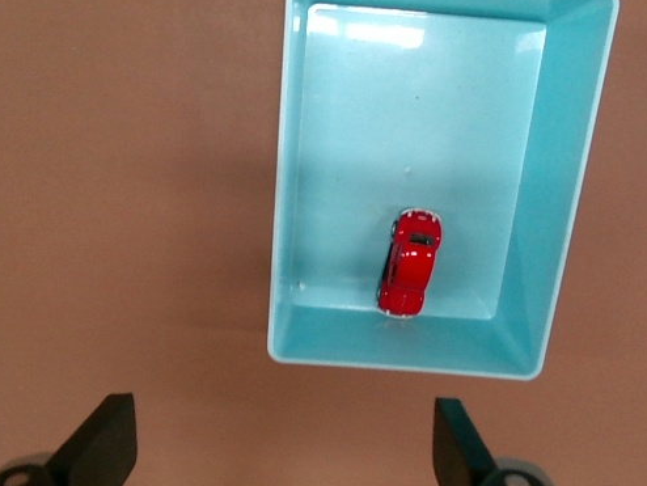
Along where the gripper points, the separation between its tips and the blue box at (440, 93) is 334mm.
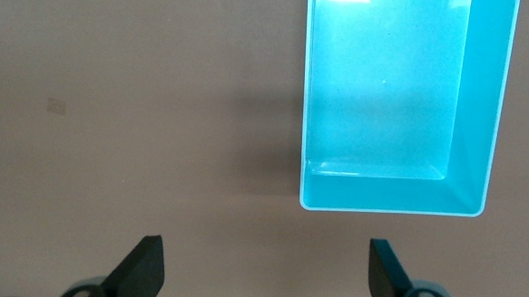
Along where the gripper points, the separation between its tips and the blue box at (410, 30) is 357mm.
